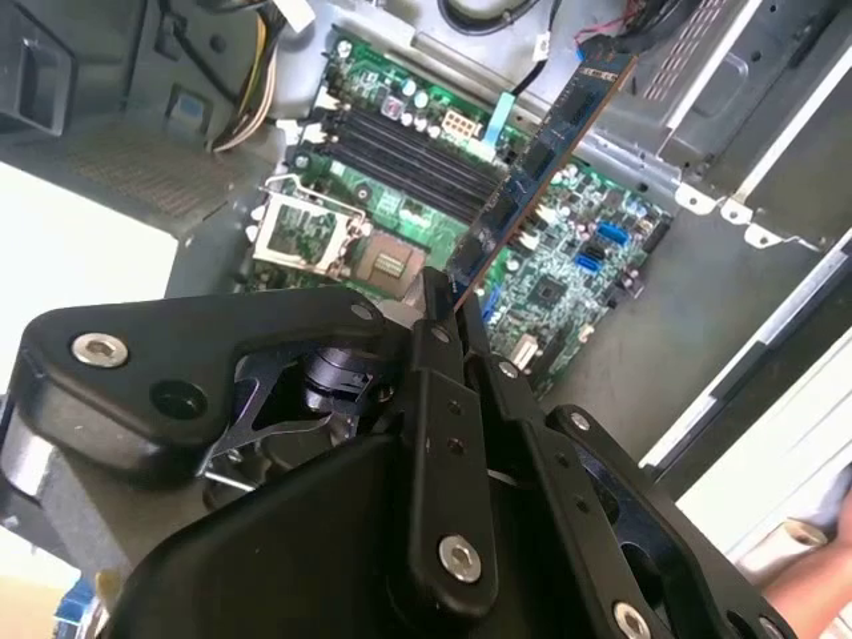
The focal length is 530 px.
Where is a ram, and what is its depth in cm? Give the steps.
Position in the image: (549, 148)
Opposite edges: (453, 280), (614, 55)
Apparent size = sqrt((614 - 453)^2 + (280 - 55)^2) = 277 px
Real size ≈ 7.2 cm
Distance = focal length * real size / apparent size = 530 * 7.2 / 277 = 13.8 cm
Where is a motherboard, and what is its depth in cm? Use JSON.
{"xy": [574, 265], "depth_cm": 37.0}
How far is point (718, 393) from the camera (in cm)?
23.5
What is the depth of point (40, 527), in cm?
7.5
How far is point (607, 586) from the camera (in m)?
0.067
